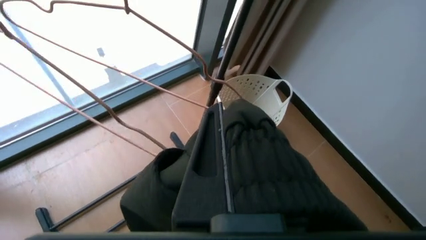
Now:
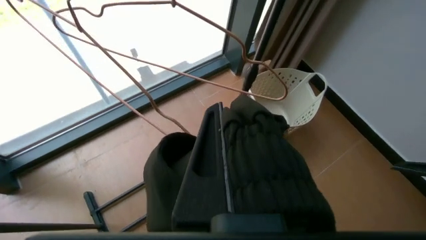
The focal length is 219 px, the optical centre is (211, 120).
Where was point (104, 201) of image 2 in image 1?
[60, 217]
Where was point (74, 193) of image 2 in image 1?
[24, 210]
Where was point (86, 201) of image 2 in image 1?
[39, 218]
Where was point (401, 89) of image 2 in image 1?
[356, 96]
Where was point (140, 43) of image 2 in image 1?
[102, 45]
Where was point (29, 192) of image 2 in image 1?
out of view
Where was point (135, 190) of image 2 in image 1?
[96, 203]
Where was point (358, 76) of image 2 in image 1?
[320, 83]
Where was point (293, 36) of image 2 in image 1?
[260, 43]
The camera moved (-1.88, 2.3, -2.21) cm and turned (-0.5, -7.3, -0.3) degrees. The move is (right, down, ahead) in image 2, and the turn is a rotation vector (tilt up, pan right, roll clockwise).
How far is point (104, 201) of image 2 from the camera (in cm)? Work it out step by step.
In image 1: (60, 217)
Lens distortion: small
Without the rotation = (60, 217) rotated by (0.5, 7.3, 0.3) degrees = (98, 207)
Shift in x = 98 − 104 = -6 px, too small to triangulate
Estimated depth ≈ 117.4 cm
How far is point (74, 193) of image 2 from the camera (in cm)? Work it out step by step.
In image 1: (24, 210)
Lens distortion: small
Without the rotation = (24, 210) rotated by (0.5, 7.3, 0.3) degrees = (68, 199)
Shift in x = 68 − 74 = -6 px, too small to triangulate
Estimated depth ≈ 117.9 cm
